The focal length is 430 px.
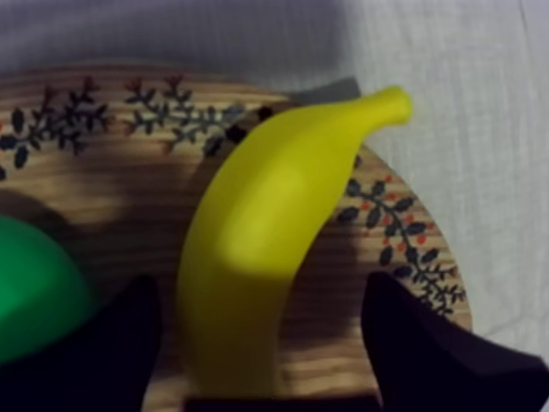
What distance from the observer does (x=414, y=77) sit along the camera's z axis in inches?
6.92

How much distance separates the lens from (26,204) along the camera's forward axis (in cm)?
13.0

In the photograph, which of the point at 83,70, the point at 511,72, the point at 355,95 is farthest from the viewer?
the point at 511,72

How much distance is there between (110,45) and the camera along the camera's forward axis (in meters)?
0.142

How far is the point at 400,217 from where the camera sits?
0.155 m

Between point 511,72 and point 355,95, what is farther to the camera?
point 511,72

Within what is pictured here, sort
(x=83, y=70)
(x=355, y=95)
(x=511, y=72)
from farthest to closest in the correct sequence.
(x=511, y=72), (x=355, y=95), (x=83, y=70)

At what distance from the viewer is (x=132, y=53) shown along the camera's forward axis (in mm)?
145

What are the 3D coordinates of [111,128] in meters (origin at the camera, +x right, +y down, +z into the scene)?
(-0.053, -0.025, 0.130)

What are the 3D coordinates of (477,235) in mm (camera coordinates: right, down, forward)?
(101, 14, 193)

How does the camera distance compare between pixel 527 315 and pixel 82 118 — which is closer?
pixel 82 118

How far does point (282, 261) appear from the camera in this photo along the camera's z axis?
0.121m

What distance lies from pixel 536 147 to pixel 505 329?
101 millimetres

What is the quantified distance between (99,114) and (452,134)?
0.151 meters

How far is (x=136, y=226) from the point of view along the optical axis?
0.139m

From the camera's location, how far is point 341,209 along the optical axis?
150mm

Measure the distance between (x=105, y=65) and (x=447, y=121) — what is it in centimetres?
14.7

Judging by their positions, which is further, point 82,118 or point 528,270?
point 528,270

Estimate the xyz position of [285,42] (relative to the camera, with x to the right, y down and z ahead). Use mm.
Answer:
(5, -64, 158)

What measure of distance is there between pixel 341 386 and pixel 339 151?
0.111 meters

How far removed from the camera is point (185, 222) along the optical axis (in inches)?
5.60

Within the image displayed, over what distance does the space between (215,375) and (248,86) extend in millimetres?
93

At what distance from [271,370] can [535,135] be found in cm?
18.1
